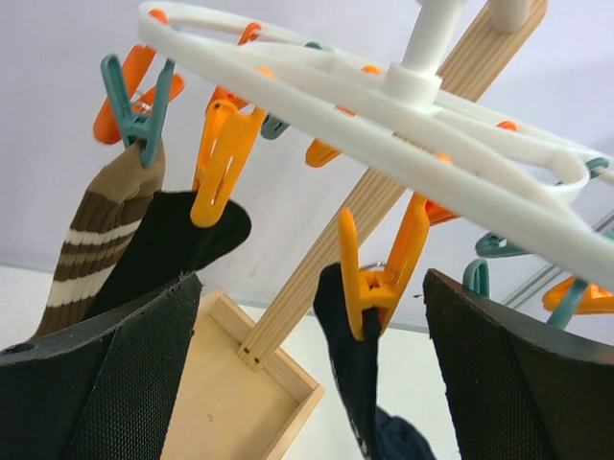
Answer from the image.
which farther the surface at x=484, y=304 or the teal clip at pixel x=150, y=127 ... the teal clip at pixel x=150, y=127
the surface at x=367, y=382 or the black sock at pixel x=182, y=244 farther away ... the black sock at pixel x=182, y=244
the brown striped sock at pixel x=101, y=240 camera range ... 8.1 inches
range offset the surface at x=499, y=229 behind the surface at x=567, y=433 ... 1.5 inches
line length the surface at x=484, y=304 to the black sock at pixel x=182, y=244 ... 6.0 inches
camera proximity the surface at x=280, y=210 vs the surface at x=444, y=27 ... the surface at x=444, y=27
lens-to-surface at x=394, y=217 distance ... 26.2 inches
